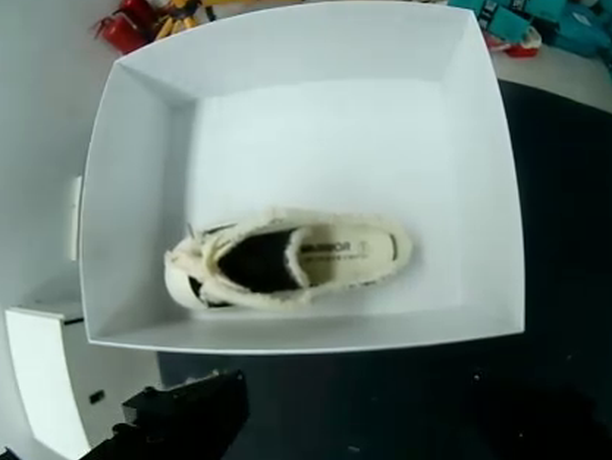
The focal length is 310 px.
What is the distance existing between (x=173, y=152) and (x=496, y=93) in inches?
14.87

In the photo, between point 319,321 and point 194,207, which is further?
point 194,207

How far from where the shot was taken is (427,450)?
0.293 meters

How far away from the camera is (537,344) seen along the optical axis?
288mm

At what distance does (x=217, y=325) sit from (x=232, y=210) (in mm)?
133

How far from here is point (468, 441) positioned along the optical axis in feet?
0.936

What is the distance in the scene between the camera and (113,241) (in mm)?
282

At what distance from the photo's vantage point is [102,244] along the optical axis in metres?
0.263

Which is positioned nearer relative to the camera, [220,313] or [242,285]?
[242,285]

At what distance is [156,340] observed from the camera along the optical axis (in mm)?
240

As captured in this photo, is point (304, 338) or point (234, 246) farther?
point (234, 246)

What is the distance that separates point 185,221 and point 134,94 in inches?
6.87

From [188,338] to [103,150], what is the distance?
8.19 inches

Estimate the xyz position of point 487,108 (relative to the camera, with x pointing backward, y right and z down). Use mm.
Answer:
(-218, 149, -110)

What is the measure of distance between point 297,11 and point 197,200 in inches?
9.64

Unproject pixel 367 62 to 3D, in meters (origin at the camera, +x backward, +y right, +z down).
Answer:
(-0.322, 0.064, -0.199)

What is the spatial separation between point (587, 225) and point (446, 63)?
28.7 centimetres

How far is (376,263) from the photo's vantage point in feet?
1.001

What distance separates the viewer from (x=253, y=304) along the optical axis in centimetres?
25.9

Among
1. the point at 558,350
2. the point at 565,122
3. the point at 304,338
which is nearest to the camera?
the point at 304,338

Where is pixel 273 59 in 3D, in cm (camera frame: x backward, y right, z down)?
(-31.7, -4.3, -19.5)

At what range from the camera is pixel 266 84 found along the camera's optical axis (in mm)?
370

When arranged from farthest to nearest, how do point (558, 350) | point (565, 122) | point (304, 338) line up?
point (565, 122)
point (558, 350)
point (304, 338)
